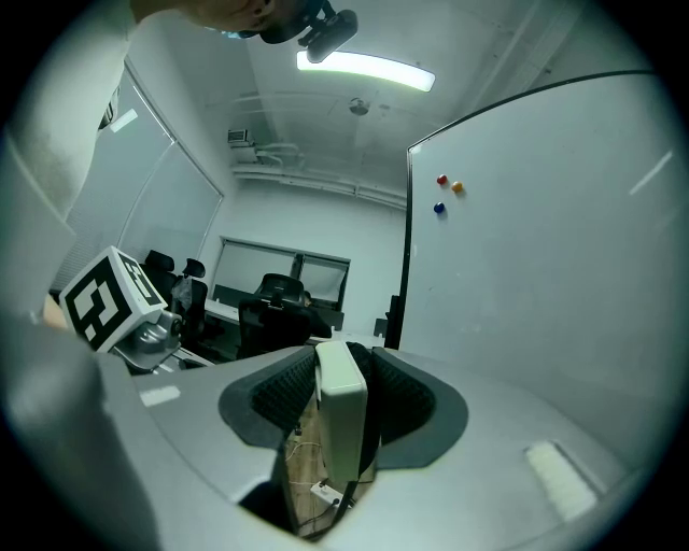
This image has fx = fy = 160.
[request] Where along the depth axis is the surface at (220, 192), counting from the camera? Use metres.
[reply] About 1.95 m.
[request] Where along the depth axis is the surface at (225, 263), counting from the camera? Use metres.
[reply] About 2.24 m.
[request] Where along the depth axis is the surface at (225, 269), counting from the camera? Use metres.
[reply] About 2.22 m.
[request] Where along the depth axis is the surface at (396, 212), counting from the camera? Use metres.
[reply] About 2.51 m.
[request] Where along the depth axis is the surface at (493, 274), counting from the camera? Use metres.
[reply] About 0.24 m.
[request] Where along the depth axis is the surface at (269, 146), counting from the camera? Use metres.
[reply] About 1.95 m.
